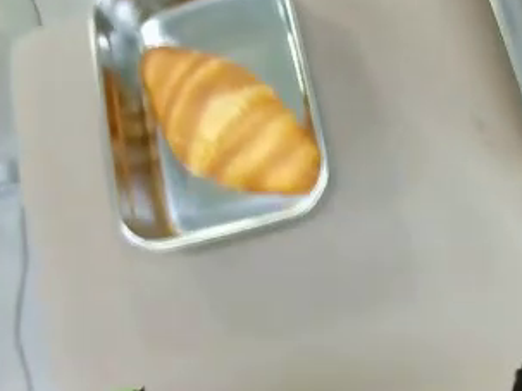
> Test: the bread width greater than 100 mm? True or false?
False
> The container is how far from the camera, in millimeters?
Approx. 397 mm
> The bread is how far from the camera, in millimeters?
Approx. 349 mm
